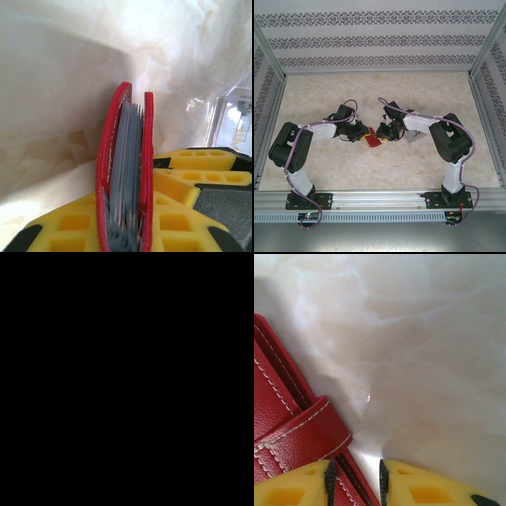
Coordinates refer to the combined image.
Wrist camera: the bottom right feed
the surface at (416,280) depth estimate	2.5 inches
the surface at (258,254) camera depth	3.3 inches
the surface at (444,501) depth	2.8 inches
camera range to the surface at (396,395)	3.1 inches
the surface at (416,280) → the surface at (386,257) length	0.4 inches
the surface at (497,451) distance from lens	2.8 inches
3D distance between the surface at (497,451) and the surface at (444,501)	0.8 inches
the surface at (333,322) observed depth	3.1 inches
